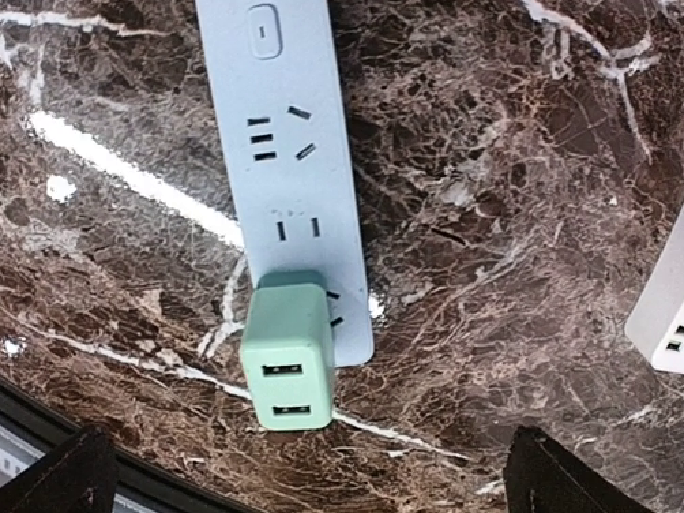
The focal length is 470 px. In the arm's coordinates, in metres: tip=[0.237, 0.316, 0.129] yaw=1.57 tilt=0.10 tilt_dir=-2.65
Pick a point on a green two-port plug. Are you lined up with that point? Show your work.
Green two-port plug: pixel (288, 355)
Spot straight below the gripper: (321, 337)
Offset right in the image ≈ -0.010 m
Offset up in the image ≈ -0.003 m
Image right, in the arm's axes = (cos(yaw), sin(yaw)) = (cos(1.57), sin(1.57)) = (0.001, 1.000)
Image up, in the arm's axes = (-sin(yaw), cos(yaw)) = (-1.000, 0.001)
Move = offset right × image right + offset up × image up = -0.010 × (0.001, 1.000) + (-0.003) × (-1.000, 0.001) = (0.003, -0.010) m
Target = tip + move = (0.237, 0.316) + (0.003, -0.010) = (0.240, 0.306) m
Distance to move = √(0.003² + (-0.010)²) = 0.010 m
Lined up (within 0.02 m)? 0.010 < 0.02, so yes
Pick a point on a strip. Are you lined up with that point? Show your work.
Strip: pixel (284, 126)
Spot straight below the gripper: (321, 337)
Offset right in the image ≈ -0.014 m
Offset up in the image ≈ 0.057 m
Image right, in the arm's axes = (cos(yaw), sin(yaw)) = (cos(1.57), sin(1.57)) = (0.001, 1.000)
Image up, in the arm's axes = (-sin(yaw), cos(yaw)) = (-1.000, 0.001)
Move = offset right × image right + offset up × image up = -0.014 × (0.001, 1.000) + 0.057 × (-1.000, 0.001) = (-0.057, -0.014) m
Target = tip + move = (0.237, 0.316) + (-0.057, -0.014) = (0.180, 0.302) m
Distance to move = √((-0.057)² + (-0.014)²) = 0.059 m
Lined up (within 0.02 m)? 0.059 ≥ 0.02, so no
